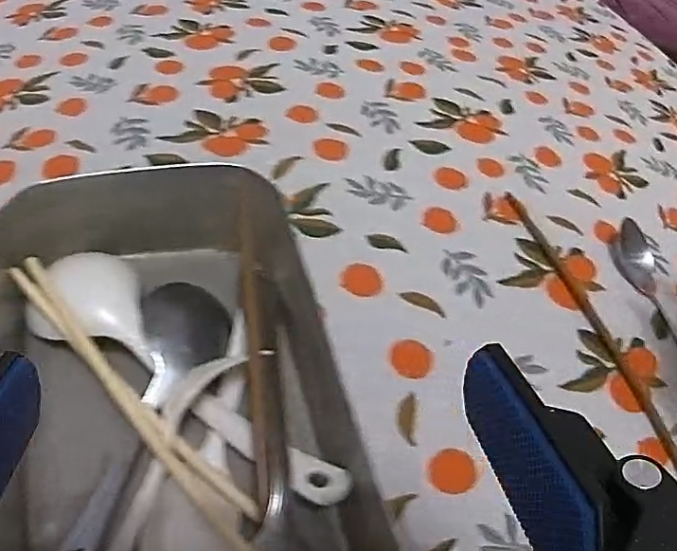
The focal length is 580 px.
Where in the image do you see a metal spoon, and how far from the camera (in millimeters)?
(647, 293), 315 millimeters

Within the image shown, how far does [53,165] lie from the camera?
0.302m

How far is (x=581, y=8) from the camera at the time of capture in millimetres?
612

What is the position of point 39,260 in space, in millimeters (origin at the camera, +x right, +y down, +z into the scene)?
(-134, -4, 238)

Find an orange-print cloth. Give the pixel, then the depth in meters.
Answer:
(349,82), 0.411 meters

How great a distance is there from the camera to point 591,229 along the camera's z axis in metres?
0.343

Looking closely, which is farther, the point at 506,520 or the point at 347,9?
the point at 347,9

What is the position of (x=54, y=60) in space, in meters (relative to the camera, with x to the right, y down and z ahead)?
(-0.214, -0.161, 0.382)

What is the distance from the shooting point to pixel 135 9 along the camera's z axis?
1.465 ft

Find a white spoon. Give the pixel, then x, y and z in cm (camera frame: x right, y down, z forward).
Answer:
(90, 293), at (-10.2, 0.9, 22.6)

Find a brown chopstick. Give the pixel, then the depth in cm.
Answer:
(586,310), 30.0 cm

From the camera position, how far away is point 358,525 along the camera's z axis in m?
0.190

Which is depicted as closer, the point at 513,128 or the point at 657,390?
the point at 657,390

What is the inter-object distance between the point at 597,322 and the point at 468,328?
78mm

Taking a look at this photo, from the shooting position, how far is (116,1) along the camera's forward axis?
45.7 cm

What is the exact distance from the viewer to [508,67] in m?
0.466

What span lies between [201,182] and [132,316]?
0.220ft

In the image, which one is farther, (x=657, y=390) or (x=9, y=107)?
(x=9, y=107)

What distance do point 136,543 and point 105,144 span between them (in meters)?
0.239

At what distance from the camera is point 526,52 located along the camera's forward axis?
19.49 inches

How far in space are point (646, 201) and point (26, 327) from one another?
15.43 inches

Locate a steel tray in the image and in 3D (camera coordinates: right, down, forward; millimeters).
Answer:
[151,198], at (-84, -34, 249)
